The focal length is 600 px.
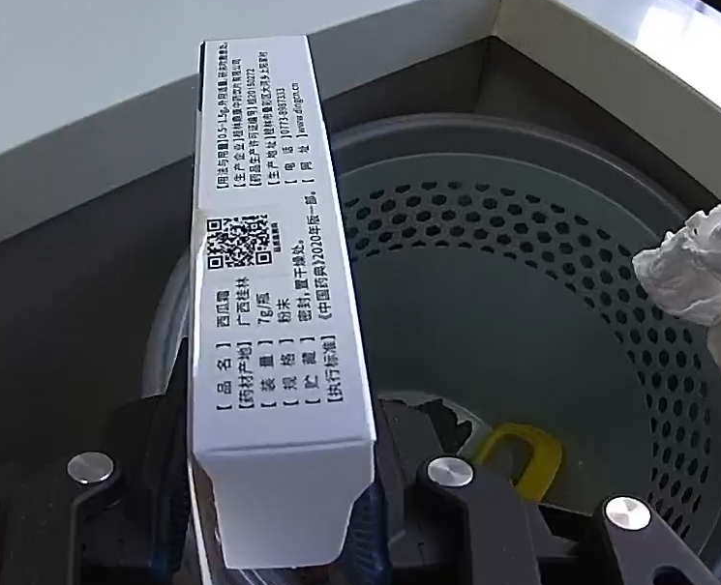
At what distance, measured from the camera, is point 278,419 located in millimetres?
78

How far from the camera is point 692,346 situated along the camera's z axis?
10.54 inches

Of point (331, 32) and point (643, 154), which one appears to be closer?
point (331, 32)

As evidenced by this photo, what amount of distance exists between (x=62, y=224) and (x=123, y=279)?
0.166 feet

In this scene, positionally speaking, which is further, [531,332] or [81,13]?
[531,332]

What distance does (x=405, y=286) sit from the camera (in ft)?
1.21

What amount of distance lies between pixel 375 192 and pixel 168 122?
0.13 m

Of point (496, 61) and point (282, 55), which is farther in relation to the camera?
point (496, 61)

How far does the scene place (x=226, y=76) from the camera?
4.64 inches

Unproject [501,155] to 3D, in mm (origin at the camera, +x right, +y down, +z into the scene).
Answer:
(74, -68, 294)

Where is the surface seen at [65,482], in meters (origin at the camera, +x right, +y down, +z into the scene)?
(-0.039, 0.028, 0.072)

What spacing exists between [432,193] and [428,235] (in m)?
0.03

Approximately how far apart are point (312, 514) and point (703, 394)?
0.25 m

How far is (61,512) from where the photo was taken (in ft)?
0.22

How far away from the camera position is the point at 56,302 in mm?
228

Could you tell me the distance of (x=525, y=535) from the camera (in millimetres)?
71

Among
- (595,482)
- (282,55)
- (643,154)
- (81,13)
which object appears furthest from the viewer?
(595,482)

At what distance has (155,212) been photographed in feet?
0.76

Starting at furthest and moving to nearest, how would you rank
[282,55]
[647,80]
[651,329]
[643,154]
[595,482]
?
1. [595,482]
2. [651,329]
3. [643,154]
4. [647,80]
5. [282,55]

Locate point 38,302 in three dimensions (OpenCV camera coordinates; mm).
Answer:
(-132, 7, 220)

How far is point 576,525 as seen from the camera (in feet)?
0.26

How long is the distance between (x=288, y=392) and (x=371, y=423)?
0.039 ft
